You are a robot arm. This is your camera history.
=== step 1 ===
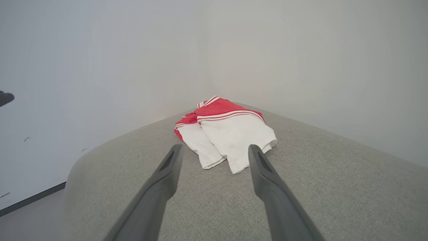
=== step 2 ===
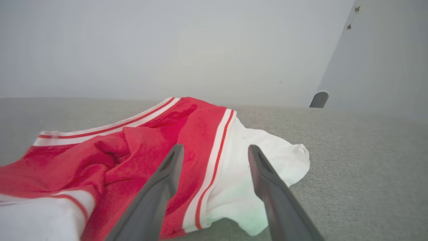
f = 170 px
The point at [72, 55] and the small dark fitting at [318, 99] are 0.703m apart.
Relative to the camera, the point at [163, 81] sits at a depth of 0.472m.
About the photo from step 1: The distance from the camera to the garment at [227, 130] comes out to 0.312m.
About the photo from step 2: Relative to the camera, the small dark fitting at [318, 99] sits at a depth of 0.482m.
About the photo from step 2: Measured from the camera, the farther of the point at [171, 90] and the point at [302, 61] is the point at [171, 90].
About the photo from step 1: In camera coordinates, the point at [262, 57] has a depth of 0.638m.
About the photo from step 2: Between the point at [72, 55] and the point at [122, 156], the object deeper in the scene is the point at [72, 55].
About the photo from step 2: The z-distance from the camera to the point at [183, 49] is 0.413m.
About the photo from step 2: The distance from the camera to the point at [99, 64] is 0.455m.
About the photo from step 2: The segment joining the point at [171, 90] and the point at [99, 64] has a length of 0.207m.
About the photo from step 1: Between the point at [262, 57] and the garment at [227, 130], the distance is 0.447m.
